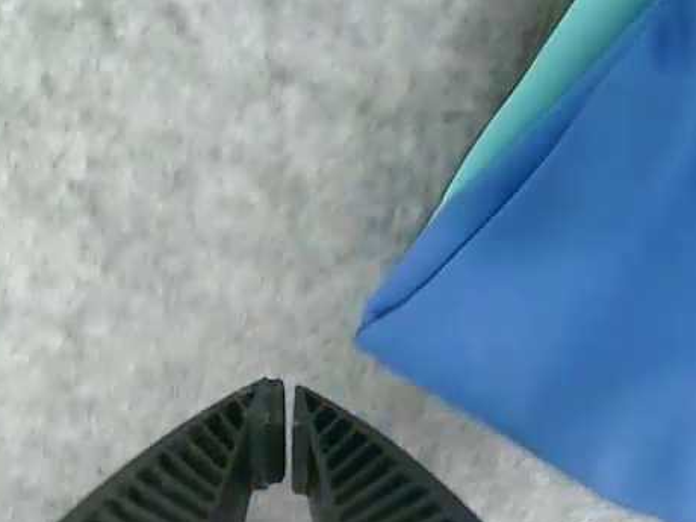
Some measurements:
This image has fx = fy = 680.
depth to point <268, 392>: 13.3 centimeters
depth at the teal shirt seen at <560, 61>: 16.1 centimeters
point <38, 47> distance from lens: 20.2 centimeters
range the teal shirt seen at <560, 61> to point <359, 475>: 10.9 centimeters
depth difference (point <18, 333> farther than point <359, 475>): 12.8 centimeters
closer to viewer point <642, 6> vs point <68, 44>: Point <642, 6>
